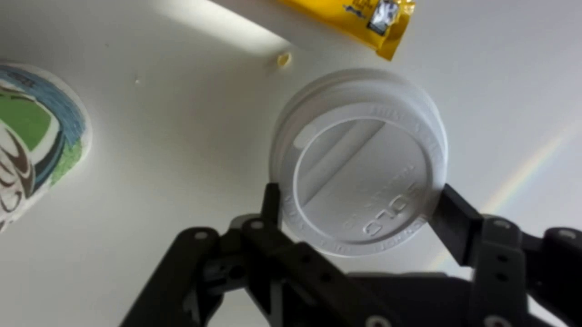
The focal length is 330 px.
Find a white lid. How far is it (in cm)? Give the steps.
Position in the image: (361, 172)
Opposite edges: (351, 256), (365, 69)
Span in pixels = sqrt((365 - 351)^2 + (256 - 69)^2) = 188 px
True span: about 9.3 cm
Depth = focal length * true span / span in pixels = 330 * 9.3 / 188 = 16.3 cm
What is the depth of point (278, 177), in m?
0.16
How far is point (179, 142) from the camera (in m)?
0.18
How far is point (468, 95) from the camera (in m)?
0.17
